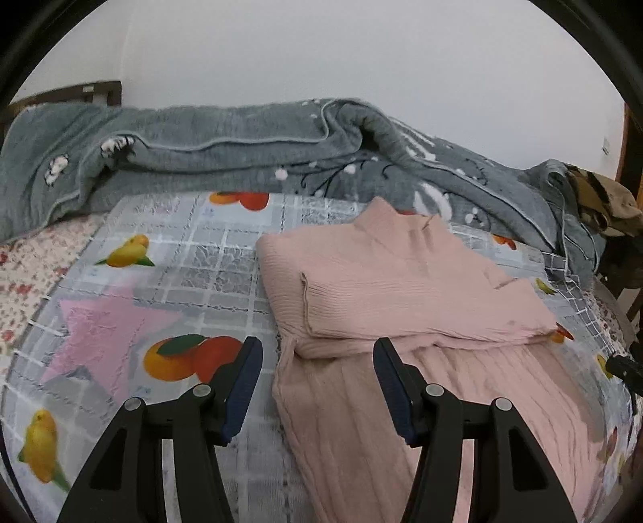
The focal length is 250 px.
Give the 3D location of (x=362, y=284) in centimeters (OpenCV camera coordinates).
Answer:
(4.4, 0.4, 24.0)

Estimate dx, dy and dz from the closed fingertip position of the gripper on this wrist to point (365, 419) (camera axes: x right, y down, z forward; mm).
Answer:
(32, 56, 11)

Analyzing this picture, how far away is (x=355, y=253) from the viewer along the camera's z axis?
0.279 meters

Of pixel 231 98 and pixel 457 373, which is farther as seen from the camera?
pixel 231 98

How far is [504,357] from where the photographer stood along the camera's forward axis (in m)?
0.199

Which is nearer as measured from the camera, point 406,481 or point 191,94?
point 406,481

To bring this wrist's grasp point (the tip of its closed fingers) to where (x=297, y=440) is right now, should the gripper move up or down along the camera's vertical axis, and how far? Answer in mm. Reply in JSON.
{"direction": "down", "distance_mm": 62}

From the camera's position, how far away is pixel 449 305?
0.237 m

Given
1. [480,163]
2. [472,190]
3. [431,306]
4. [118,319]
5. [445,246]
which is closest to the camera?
[118,319]

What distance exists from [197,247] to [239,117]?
28.3 centimetres

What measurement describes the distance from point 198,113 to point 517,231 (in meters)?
0.718

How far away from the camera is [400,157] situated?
383 mm

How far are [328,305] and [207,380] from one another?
11.2cm

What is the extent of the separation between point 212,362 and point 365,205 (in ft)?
0.958

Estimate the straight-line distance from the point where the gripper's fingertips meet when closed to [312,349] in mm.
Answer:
45

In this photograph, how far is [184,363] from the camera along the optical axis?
15.3 centimetres

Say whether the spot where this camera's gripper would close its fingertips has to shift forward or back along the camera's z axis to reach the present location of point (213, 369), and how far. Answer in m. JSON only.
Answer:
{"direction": "forward", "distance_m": 0.026}

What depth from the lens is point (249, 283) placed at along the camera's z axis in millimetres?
239

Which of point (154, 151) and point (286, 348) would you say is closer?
point (286, 348)

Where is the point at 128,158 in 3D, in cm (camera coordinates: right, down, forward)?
(-29.7, -19.1, 26.8)

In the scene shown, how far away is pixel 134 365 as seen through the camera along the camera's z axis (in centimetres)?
13.8

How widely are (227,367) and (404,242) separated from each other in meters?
0.293

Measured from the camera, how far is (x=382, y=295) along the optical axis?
0.761 feet

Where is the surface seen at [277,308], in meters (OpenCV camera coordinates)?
(-0.034, 0.024, 0.203)

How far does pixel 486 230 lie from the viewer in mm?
424

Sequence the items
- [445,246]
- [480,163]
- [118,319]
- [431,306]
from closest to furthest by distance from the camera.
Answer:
[118,319] → [431,306] → [445,246] → [480,163]

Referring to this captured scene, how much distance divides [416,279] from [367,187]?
0.187 meters
